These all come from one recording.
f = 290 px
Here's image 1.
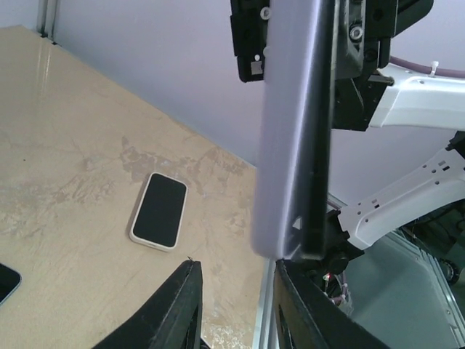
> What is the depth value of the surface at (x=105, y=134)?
54.7 cm
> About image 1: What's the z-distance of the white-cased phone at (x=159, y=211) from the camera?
48.0 cm
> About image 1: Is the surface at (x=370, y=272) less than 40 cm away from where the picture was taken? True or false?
False
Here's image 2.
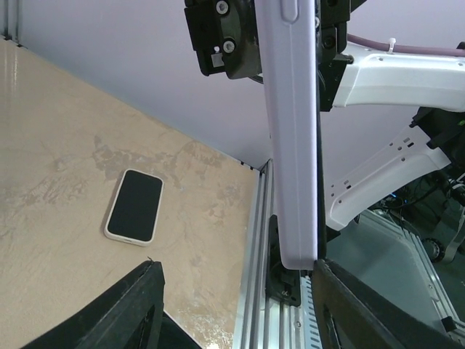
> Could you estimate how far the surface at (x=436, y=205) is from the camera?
248.6 cm
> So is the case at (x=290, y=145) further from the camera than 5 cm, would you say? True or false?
True
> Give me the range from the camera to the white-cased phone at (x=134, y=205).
47.9 cm
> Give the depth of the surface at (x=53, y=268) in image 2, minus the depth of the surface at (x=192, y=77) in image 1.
-33.8 cm
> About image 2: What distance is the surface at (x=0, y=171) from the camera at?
42.0 cm
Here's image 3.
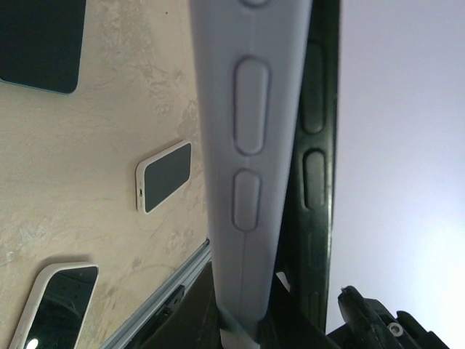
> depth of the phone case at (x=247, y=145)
4.5 cm
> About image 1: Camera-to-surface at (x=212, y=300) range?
43.4 cm
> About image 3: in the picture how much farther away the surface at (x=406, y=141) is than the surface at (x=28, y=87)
45.9 cm
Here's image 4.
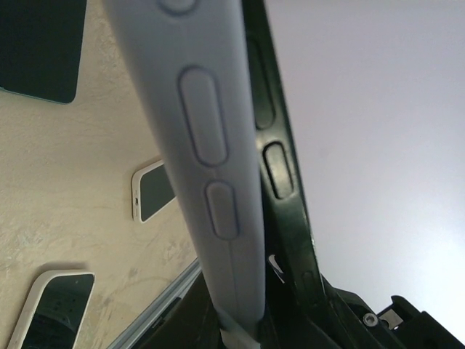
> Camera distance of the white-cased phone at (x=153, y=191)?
41.0 cm
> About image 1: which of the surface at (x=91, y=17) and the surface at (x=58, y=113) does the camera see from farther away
The surface at (x=91, y=17)
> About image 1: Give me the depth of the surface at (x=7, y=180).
39.4 cm
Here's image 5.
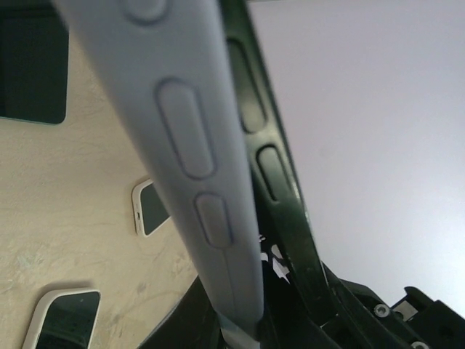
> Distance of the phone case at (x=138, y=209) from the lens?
37.7 cm
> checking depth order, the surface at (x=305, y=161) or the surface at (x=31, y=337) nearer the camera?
The surface at (x=31, y=337)
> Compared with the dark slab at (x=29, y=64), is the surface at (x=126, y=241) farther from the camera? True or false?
True
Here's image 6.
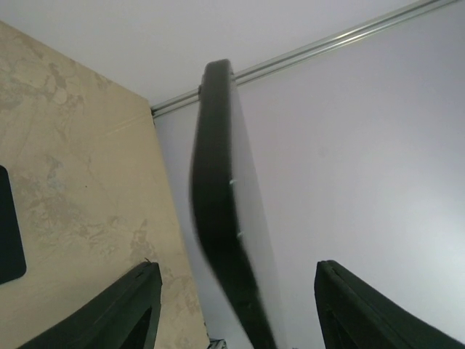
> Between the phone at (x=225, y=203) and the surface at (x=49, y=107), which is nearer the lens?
The phone at (x=225, y=203)
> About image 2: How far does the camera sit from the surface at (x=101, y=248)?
41.4 cm
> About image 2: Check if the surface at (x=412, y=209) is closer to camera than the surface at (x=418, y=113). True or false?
False
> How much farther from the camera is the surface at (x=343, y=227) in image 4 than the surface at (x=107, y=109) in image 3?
43.8 cm
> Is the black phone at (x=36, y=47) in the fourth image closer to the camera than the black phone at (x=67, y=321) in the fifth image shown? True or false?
True
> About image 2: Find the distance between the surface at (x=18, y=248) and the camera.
36.1 cm
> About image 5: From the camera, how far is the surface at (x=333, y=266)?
74.0 cm
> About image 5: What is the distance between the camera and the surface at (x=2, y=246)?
21.8 cm
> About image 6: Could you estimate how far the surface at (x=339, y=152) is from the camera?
77.1 cm
